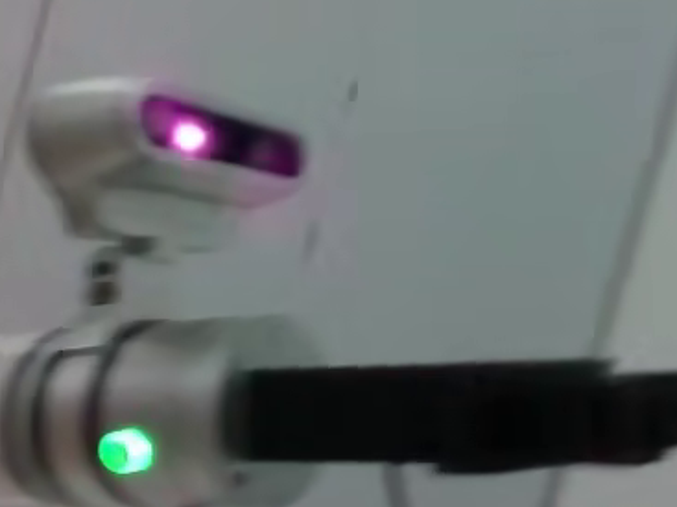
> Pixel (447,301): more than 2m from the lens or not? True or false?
False
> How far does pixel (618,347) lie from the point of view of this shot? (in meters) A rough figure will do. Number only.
1.15
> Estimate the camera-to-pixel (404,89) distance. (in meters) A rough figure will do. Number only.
1.16
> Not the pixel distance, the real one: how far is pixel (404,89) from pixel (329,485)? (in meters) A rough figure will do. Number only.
0.42
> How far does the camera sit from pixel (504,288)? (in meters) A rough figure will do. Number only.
1.19
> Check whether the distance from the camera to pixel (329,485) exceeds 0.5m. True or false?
True
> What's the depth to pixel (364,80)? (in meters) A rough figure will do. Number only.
1.16
